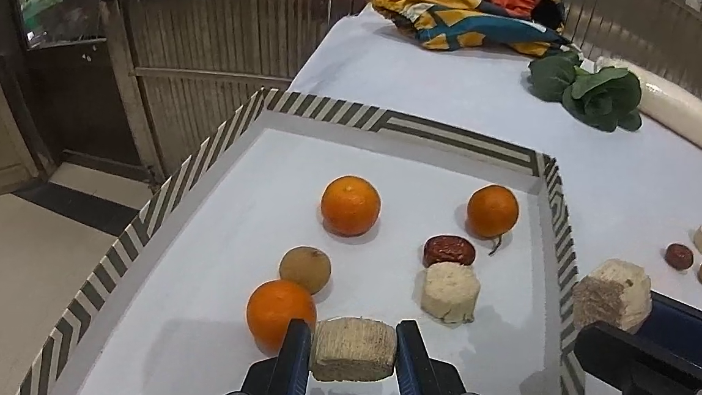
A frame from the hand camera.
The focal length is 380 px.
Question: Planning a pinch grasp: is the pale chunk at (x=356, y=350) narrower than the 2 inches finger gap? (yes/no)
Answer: yes

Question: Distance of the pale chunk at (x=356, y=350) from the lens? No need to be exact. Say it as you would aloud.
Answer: four inches

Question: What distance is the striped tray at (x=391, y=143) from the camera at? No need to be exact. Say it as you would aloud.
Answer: ten inches

